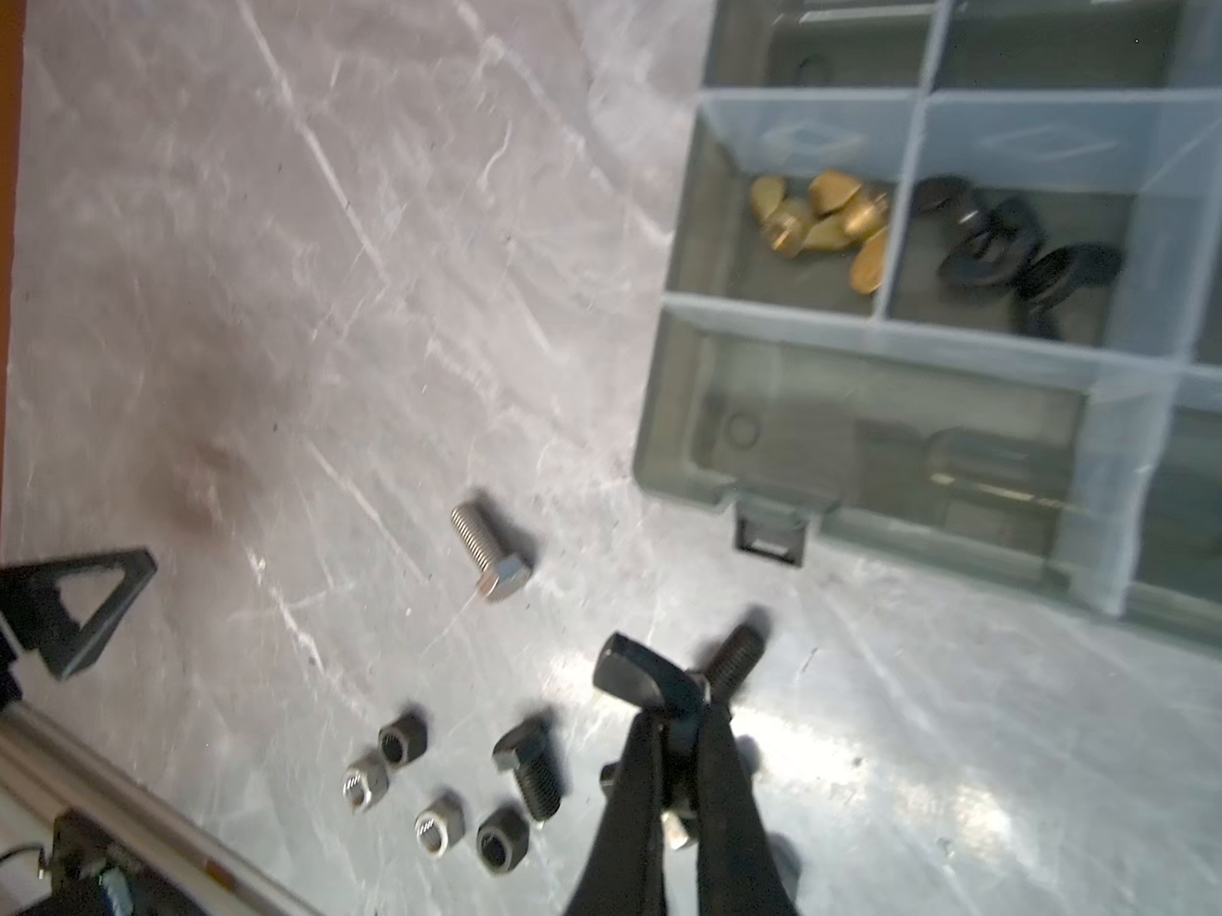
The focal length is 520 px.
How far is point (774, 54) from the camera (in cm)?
21.9
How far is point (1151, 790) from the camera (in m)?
0.177
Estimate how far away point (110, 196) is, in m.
0.422
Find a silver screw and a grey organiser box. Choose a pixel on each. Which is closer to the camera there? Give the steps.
Silver screw: pixel (505, 568), depth ≈ 25.5 cm
Grey organiser box: pixel (1180, 469), depth ≈ 17.2 cm
Comparison: 17.2 < 25.5
Closer to the camera: grey organiser box
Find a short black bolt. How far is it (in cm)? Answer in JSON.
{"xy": [520, 754], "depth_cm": 25.0}
